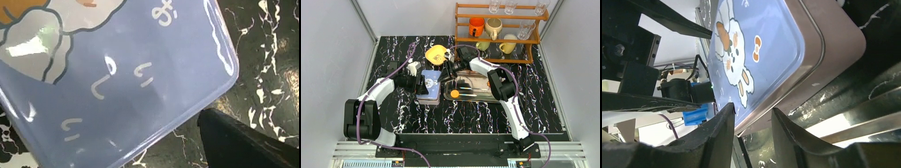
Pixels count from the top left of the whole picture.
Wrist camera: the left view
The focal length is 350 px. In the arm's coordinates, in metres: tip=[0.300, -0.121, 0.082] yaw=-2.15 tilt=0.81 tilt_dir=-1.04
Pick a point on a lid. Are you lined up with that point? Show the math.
Lid: at (88, 14)
Spot straight below the gripper: (91, 109)
Gap right in the picture ≈ -0.001 m
Gap up in the picture ≈ 0.042 m
Picture right, in the arm's axes = (cos(yaw), sin(yaw)) = (cos(-2.15), sin(-2.15)) = (-0.547, -0.837)
Picture up, in the arm's axes = (-sin(yaw), cos(yaw)) = (0.837, -0.547)
Move = gap right · picture right + gap up · picture up = -0.001 · (-0.547, -0.837) + 0.042 · (0.837, -0.547) = (0.036, -0.022) m
Target = tip + move = (0.300, -0.121) + (0.036, -0.022) = (0.336, -0.143) m
Length of the move = √(0.036² + (-0.022)²) = 0.042 m
Lined up (within 0.02 m)? 0.042 ≥ 0.02, so no
